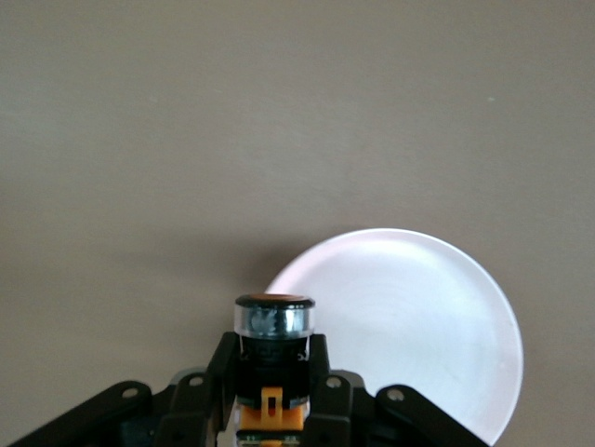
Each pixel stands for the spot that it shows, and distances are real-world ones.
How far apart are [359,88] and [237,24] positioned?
9.9cm

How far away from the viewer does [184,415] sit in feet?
0.315

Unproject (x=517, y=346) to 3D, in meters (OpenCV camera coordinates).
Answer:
(0.143, 0.080, 0.234)

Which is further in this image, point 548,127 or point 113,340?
point 113,340

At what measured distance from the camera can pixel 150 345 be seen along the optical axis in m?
0.272

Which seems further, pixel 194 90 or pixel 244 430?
pixel 194 90

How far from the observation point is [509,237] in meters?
0.253

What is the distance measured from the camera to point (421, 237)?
0.237 metres

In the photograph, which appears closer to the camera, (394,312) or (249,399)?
(249,399)

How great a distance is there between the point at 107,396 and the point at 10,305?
0.236 meters

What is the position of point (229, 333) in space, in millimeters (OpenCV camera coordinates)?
(-31, 47, 157)

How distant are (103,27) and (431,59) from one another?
9.42 inches

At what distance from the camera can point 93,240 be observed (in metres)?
0.271

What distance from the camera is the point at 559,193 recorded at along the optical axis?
0.250 metres

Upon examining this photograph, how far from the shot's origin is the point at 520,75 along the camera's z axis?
24.8 cm

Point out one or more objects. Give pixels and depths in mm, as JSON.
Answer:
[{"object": "plate", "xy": [418, 317], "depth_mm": 252}, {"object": "orange switch", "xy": [272, 328], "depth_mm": 139}]

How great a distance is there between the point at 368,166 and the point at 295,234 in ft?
0.235

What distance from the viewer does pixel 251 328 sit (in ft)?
0.462
